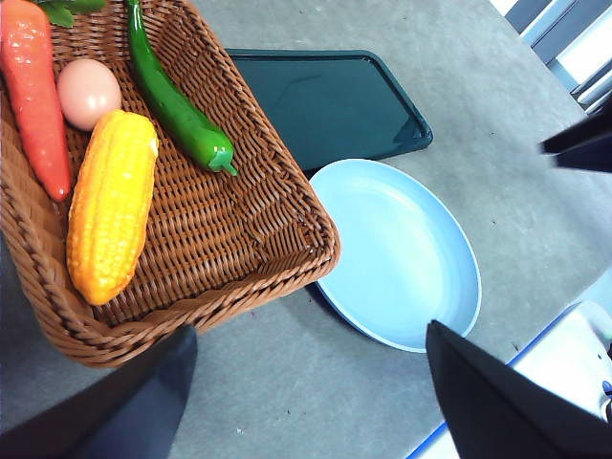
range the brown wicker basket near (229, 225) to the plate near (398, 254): 6.9 inches
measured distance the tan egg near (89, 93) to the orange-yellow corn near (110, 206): 3.9 inches
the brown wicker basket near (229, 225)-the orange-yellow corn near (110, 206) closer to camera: The orange-yellow corn
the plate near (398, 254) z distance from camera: 16.9 inches
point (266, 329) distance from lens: 13.0 inches
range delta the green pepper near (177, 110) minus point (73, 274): 3.8 inches
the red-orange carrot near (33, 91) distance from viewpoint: 11.3 inches
